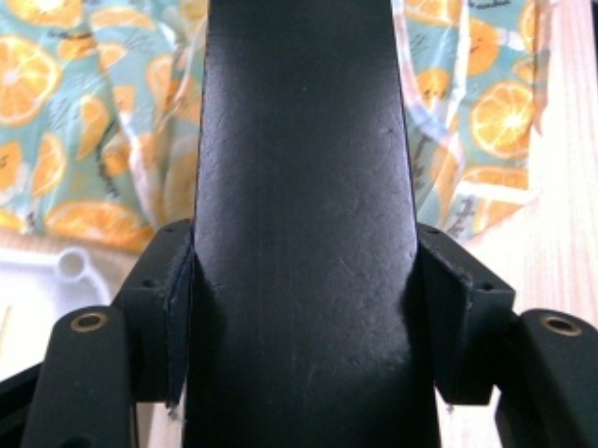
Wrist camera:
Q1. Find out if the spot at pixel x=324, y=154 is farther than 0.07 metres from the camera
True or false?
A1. True

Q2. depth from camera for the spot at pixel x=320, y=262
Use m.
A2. Roughly 0.087 metres

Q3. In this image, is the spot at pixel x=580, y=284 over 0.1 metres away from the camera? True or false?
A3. True

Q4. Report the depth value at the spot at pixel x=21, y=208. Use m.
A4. Roughly 0.198 metres

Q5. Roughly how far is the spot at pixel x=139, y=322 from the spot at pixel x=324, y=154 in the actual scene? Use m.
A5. Roughly 0.055 metres

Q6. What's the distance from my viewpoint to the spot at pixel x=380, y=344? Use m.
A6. Roughly 0.082 metres

